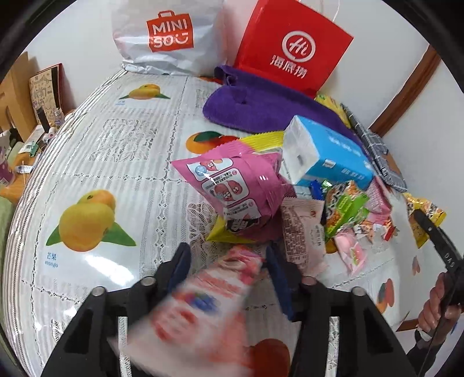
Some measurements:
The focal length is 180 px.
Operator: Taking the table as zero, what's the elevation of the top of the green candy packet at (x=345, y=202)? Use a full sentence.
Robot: The top of the green candy packet at (x=345, y=202) is 6.3 cm above the table.
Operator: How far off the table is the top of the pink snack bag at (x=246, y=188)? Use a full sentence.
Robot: Measured up from the table, the highest point of the pink snack bag at (x=246, y=188) is at 6.1 cm.
